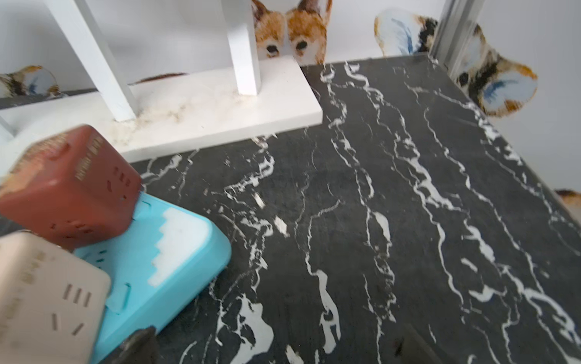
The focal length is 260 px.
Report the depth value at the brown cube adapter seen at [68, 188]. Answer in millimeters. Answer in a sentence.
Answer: Seen from the camera, the brown cube adapter seen at [68, 188] lies at a depth of 147 millimeters.
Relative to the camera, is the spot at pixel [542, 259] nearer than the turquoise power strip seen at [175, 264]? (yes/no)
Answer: no
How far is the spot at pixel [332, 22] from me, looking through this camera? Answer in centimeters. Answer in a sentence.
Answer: Along the camera's viewing axis, the spot at pixel [332, 22] is 41.7 centimeters out.
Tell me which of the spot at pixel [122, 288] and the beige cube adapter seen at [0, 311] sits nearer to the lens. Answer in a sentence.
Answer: Of the spot at pixel [122, 288] and the beige cube adapter seen at [0, 311], the lower depth value goes to the beige cube adapter seen at [0, 311].
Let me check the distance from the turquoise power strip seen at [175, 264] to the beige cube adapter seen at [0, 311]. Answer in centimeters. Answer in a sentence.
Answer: The estimated distance from the beige cube adapter seen at [0, 311] to the turquoise power strip seen at [175, 264] is 7.5 centimeters.
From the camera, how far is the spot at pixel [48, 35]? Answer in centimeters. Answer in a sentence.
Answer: The spot at pixel [48, 35] lies at roughly 39.1 centimeters from the camera.
